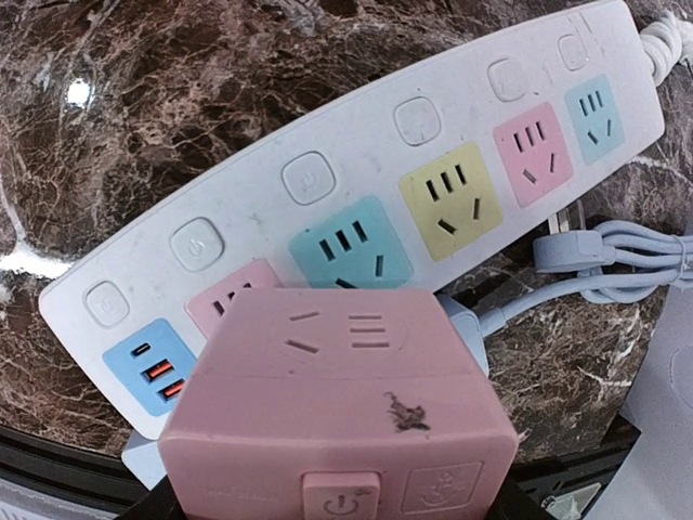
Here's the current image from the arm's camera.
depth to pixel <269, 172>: 11 centimeters.
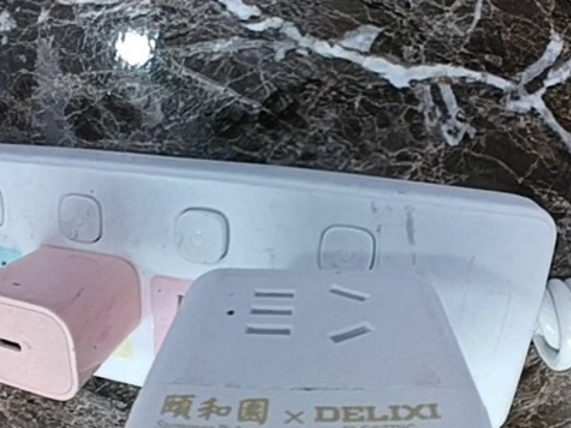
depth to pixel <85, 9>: 16 centimeters.
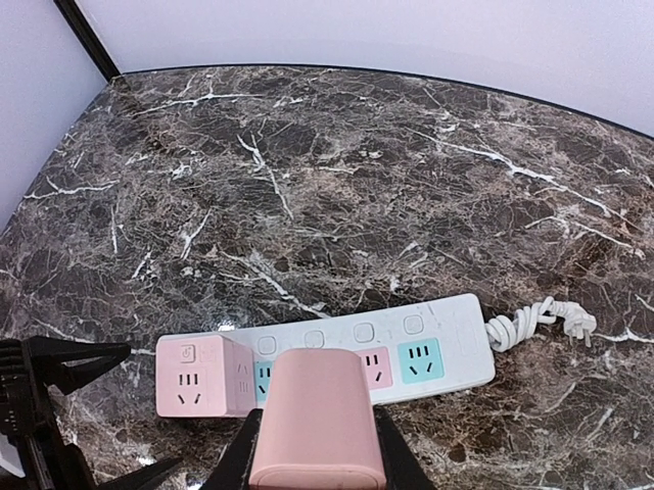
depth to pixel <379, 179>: 39 centimeters.
